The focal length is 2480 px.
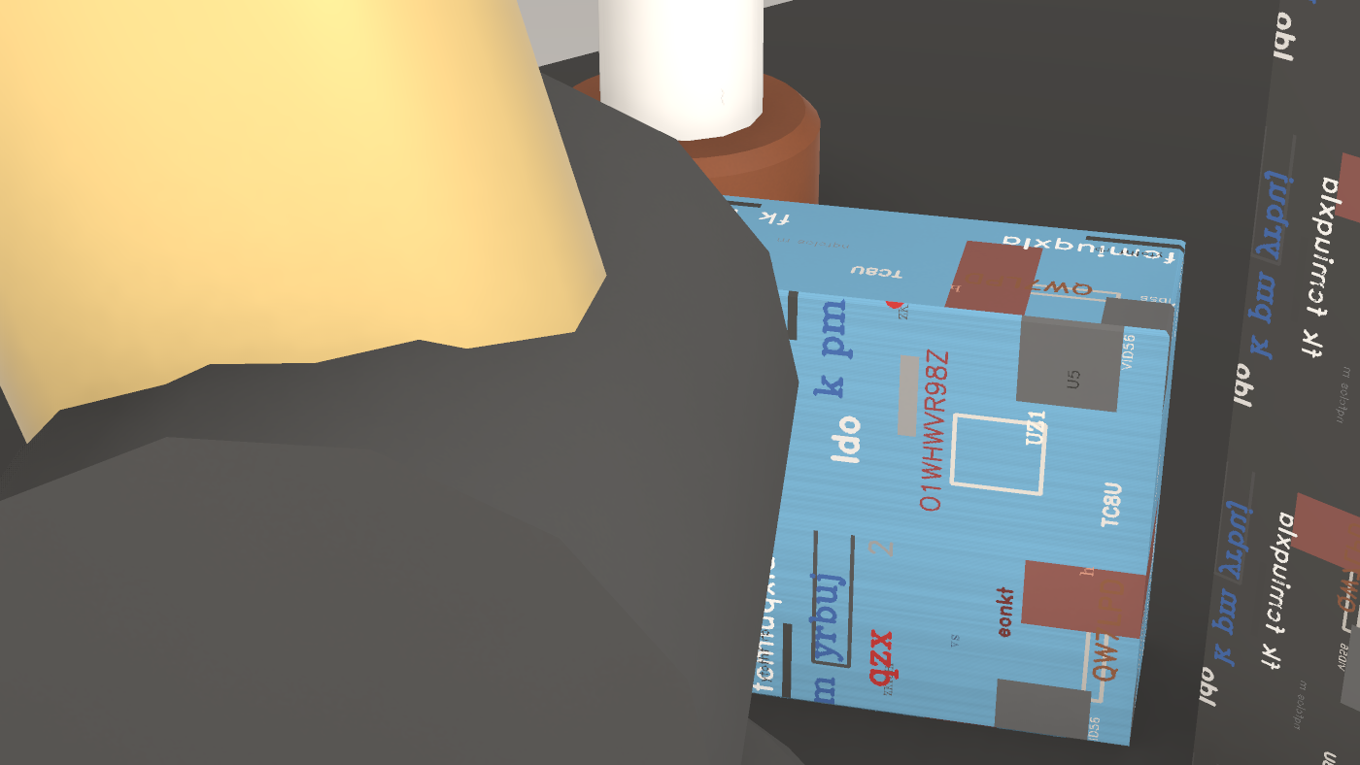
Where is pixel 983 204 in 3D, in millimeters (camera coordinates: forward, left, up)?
(695, -85, 50)

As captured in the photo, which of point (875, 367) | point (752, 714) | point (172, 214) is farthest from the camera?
point (752, 714)

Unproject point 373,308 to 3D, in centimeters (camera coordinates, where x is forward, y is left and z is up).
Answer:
(30.4, 3.8, 0.9)

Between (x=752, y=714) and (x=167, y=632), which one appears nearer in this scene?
(x=167, y=632)

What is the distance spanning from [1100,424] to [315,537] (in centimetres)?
19.4

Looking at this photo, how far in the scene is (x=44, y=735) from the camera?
0.311 m

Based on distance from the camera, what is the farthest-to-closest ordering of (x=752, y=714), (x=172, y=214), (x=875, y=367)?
(x=752, y=714)
(x=875, y=367)
(x=172, y=214)

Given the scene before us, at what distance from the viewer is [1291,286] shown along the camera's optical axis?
1.335 feet

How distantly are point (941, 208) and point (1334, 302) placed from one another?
11.60 inches

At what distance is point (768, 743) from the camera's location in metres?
0.423

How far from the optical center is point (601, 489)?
0.303 metres

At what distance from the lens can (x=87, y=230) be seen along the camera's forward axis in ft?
0.968

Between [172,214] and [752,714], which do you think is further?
[752,714]

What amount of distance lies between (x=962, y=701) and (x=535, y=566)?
0.683 ft

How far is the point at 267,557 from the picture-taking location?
29.4 centimetres

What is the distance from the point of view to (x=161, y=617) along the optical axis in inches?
11.82

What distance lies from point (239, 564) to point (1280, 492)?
20.2 centimetres

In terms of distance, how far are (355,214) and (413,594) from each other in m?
0.047

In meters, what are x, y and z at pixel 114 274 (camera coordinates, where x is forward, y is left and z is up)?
(0.297, 0.068, 0.013)

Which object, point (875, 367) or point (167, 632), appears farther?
point (875, 367)

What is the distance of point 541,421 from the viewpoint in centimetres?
30.6

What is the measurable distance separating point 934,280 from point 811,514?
0.052 m

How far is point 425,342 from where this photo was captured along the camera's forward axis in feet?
1.012
